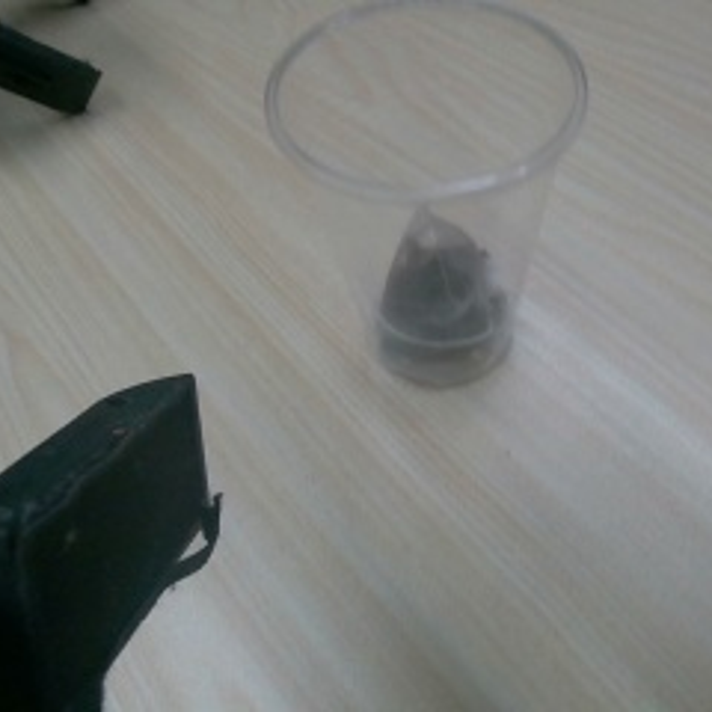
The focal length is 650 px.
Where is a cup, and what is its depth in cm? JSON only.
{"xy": [425, 90], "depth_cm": 17.9}
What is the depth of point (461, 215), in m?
0.133
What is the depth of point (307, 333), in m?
0.220
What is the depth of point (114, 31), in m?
0.322
